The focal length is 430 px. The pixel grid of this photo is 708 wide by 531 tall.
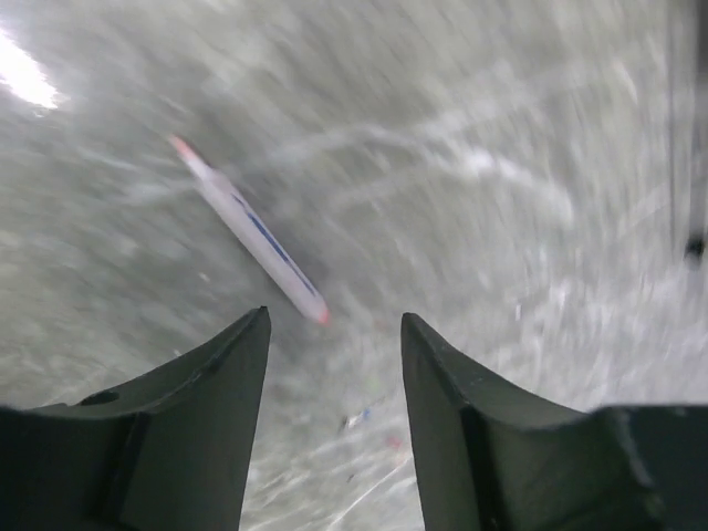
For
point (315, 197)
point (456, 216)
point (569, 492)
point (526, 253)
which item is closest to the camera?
point (569, 492)

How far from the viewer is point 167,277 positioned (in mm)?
193

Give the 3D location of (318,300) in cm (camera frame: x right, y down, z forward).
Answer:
(-1.8, 1.7, 23.0)

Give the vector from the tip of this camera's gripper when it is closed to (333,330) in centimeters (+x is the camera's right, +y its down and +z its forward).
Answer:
(-0.5, 1.7, 9.5)

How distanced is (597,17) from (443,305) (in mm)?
171

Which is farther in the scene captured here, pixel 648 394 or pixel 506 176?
pixel 648 394

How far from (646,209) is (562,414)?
29.4cm

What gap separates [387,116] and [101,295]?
148mm

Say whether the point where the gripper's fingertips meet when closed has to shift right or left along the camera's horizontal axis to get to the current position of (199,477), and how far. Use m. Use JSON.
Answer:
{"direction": "left", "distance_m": 0.025}

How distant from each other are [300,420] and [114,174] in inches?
6.98

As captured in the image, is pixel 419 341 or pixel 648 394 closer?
pixel 419 341

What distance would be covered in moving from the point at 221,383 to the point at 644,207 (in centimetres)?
31.3

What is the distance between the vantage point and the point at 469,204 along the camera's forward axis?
0.237 metres

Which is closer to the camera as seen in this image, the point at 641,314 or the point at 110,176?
the point at 110,176

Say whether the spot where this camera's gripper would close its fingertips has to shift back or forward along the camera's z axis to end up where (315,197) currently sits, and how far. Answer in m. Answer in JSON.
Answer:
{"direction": "forward", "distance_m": 0.052}

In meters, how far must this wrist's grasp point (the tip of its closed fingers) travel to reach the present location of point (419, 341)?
0.044

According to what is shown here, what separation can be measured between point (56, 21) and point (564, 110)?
0.229 meters

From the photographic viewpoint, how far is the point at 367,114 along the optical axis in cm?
19.1

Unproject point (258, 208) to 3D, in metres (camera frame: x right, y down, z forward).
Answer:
(-0.042, -0.027, 0.193)

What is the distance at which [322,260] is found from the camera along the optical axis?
21.9cm

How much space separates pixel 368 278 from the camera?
0.772 ft

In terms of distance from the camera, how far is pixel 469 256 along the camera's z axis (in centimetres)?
25.6

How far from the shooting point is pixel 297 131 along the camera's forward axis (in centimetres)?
18.3

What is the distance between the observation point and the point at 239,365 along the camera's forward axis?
0.113 meters

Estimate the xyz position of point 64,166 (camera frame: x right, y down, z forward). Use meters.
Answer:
(-0.106, -0.037, 0.158)

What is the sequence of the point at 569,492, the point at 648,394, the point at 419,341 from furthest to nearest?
the point at 648,394
the point at 419,341
the point at 569,492

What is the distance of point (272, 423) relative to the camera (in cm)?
26.0
